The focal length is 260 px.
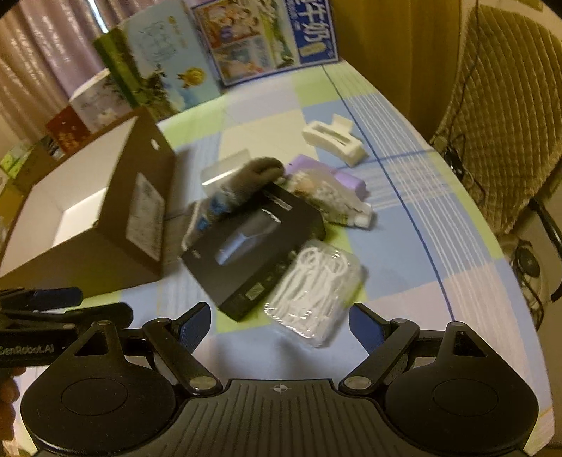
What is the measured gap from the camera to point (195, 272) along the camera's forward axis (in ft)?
0.777

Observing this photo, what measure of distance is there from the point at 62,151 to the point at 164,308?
58.4 centimetres

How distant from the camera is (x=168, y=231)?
337 millimetres

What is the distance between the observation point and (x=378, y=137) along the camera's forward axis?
1.134ft

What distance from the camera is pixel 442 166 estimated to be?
0.294 metres

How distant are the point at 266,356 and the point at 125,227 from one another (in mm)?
195

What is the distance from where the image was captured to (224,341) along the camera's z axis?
235mm

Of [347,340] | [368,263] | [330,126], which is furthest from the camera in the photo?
[330,126]

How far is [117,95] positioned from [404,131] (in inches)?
22.93

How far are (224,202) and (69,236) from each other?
1.312 ft

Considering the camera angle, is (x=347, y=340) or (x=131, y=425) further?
(x=347, y=340)

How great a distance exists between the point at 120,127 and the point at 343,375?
1.520 ft

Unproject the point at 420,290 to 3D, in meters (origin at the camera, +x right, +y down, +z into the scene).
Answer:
(0.131, 0.056, 0.218)

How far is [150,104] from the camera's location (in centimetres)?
50.3

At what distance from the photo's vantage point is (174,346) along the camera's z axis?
0.072 metres

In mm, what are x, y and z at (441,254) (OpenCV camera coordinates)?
(163, 25, 232)

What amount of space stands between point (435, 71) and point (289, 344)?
2.952 feet

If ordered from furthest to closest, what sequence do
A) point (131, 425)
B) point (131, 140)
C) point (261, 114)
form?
point (261, 114) > point (131, 140) > point (131, 425)

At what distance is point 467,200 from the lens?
257 mm

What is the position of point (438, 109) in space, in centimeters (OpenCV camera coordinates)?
(56.9, -43.9, 76.2)

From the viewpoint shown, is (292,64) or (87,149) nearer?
(87,149)

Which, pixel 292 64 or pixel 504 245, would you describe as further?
pixel 292 64

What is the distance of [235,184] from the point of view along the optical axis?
249 millimetres
